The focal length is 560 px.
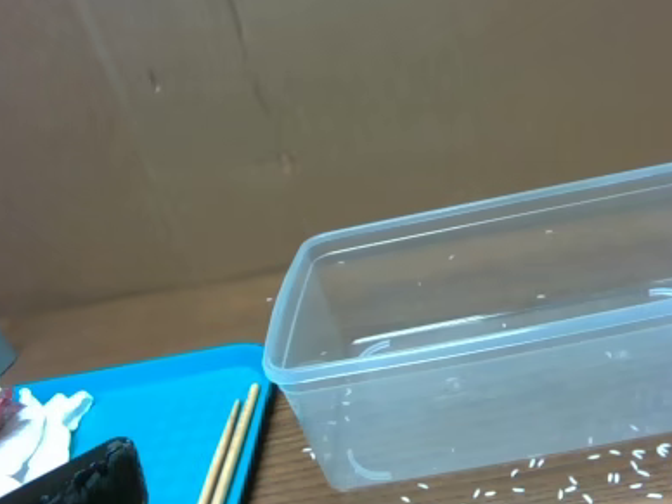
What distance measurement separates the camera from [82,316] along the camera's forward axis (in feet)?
2.309

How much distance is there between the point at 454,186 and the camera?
0.602 metres

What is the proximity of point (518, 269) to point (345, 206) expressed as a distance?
240 mm

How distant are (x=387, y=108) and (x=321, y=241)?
204 millimetres

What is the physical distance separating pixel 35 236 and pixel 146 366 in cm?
28.9

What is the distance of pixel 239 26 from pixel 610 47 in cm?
36.0

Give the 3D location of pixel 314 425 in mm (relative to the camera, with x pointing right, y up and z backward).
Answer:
(-11, -95, -309)

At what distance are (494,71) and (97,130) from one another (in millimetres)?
418

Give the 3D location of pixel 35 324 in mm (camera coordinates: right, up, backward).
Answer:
(-353, -87, -715)

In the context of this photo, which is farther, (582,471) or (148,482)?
(148,482)

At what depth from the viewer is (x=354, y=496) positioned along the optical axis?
33.2 cm

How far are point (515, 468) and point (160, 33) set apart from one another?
508 millimetres

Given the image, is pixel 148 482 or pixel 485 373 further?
pixel 148 482

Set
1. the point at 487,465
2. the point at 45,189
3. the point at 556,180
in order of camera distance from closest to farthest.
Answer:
the point at 487,465, the point at 556,180, the point at 45,189

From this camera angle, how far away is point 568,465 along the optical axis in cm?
30.2

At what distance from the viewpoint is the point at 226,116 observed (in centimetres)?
60.4

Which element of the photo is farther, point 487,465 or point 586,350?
point 487,465

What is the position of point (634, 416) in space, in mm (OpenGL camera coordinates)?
(166, -92, -292)

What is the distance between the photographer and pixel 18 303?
2.461 feet

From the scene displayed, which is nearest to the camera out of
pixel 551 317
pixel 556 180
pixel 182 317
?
pixel 551 317

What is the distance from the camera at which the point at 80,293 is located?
2.395 feet

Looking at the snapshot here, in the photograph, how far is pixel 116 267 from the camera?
705mm

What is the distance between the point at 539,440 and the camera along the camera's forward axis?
304 millimetres
